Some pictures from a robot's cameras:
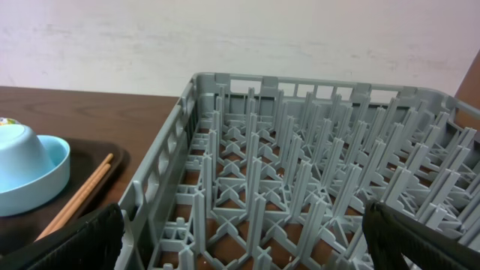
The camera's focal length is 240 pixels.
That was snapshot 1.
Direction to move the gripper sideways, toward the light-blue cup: left.
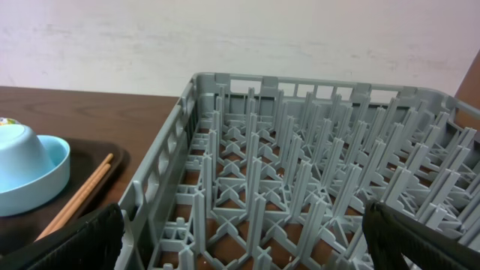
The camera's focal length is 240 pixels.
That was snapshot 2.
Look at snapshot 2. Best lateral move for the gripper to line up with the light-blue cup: left.
